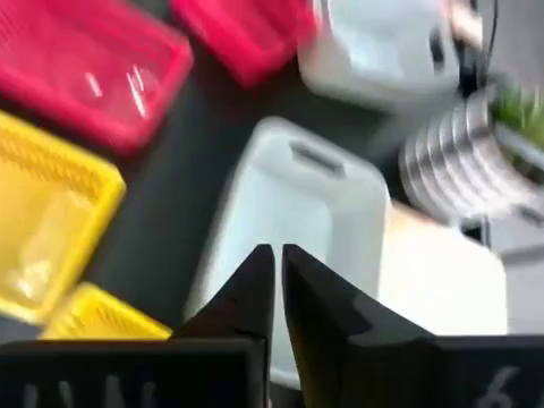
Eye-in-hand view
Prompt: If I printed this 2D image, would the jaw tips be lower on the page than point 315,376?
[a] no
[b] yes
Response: [a]

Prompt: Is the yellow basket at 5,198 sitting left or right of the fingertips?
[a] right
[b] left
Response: [b]

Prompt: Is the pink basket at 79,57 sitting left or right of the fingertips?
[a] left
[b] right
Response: [a]

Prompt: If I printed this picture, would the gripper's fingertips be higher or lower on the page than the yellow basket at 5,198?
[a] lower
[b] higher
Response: [a]

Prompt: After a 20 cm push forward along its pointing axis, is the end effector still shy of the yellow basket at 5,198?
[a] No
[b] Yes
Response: [a]

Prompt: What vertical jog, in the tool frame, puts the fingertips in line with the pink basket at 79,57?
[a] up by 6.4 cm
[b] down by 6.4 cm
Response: [a]

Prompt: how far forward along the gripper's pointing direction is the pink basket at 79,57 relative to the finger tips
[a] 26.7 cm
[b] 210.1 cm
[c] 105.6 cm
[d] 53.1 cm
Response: [a]

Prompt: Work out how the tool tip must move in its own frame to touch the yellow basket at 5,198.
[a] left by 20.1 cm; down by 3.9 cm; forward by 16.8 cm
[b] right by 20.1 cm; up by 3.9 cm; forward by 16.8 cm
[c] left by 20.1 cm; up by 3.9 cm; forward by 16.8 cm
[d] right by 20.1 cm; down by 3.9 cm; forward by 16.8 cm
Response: [a]

